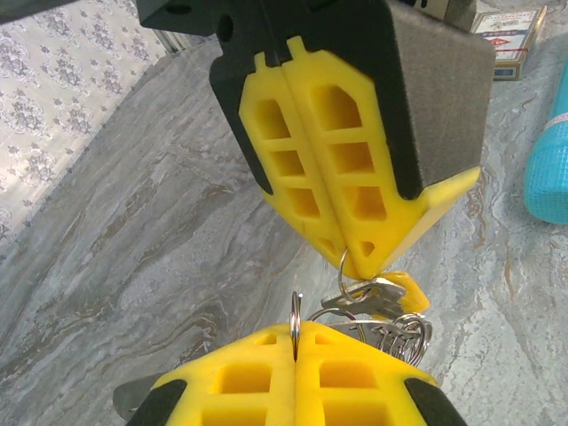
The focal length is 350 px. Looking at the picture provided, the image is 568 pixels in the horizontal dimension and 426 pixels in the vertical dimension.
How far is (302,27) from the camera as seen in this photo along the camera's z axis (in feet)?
0.213

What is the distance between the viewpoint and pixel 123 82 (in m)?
0.722

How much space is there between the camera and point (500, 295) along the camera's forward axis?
0.219 meters

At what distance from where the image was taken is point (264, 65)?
7.6 cm

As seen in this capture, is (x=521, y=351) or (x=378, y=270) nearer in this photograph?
(x=378, y=270)

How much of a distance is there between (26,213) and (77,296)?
27.1 cm

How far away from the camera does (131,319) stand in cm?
33.7

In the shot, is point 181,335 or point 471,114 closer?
point 471,114

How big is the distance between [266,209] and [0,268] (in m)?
0.437

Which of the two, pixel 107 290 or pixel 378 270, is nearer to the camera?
pixel 378 270

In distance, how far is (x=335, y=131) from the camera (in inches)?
2.93

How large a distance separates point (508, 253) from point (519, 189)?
0.055 metres

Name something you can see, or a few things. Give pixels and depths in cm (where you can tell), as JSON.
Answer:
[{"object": "key", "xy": [369, 299], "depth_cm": 11.9}, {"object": "thin split ring", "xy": [295, 320]}]

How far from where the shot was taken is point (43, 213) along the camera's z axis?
1.819ft

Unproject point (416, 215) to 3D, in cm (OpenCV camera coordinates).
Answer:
(2.7, 0.0, 7.4)

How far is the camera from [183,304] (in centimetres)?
32.2

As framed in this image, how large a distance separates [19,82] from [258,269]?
1.794ft

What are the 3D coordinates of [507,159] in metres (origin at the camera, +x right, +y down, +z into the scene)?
(0.173, -0.043, 0.272)
